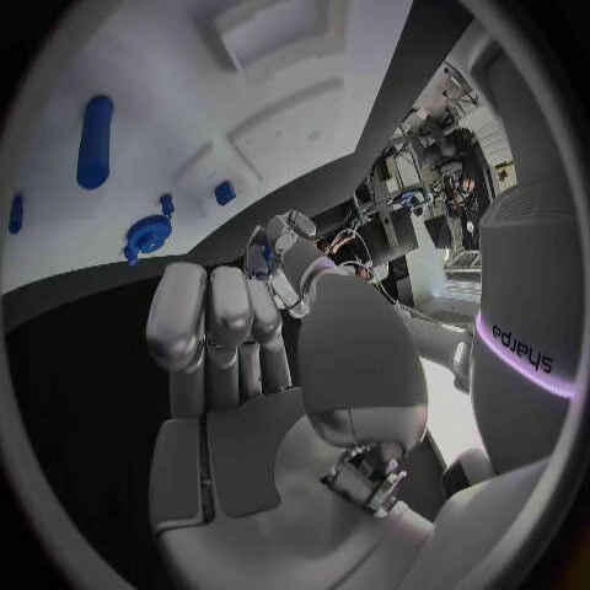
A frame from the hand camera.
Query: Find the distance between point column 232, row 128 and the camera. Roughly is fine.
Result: Its depth is about 11 cm.
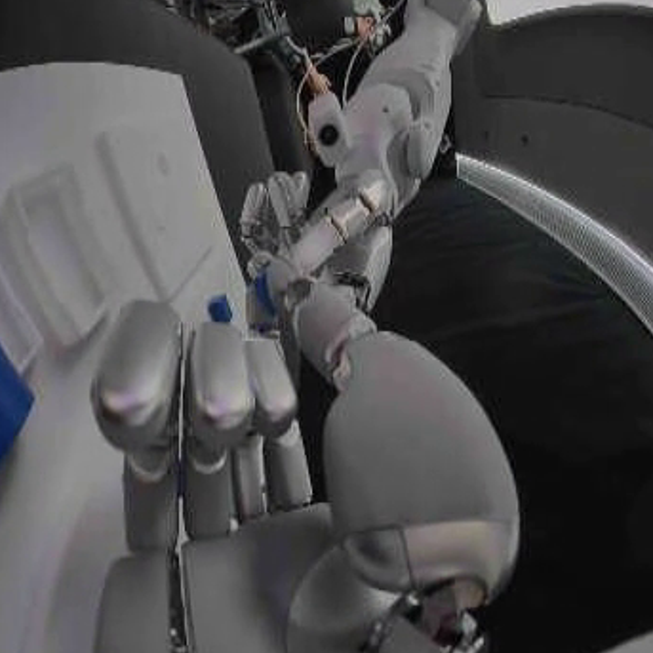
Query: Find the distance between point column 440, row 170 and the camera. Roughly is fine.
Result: Its depth is about 249 cm.
